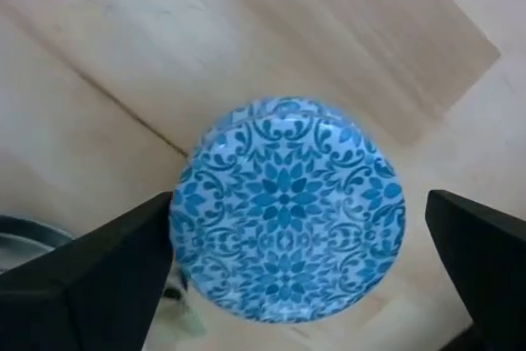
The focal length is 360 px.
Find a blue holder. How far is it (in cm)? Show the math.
Position in the image: (287, 209)
Opposite edges: (201, 293), (365, 138)
Span in pixels = sqrt((365 - 201)**2 + (293 - 138)**2) = 226 px
True span ~ 5.7 cm
Depth = focal length * true span / span in pixels = 360 * 5.7 / 226 = 9.1 cm
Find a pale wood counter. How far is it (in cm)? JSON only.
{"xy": [256, 28], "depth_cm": 11.0}
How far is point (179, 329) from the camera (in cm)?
15.0
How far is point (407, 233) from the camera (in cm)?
13.8
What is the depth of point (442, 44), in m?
0.11
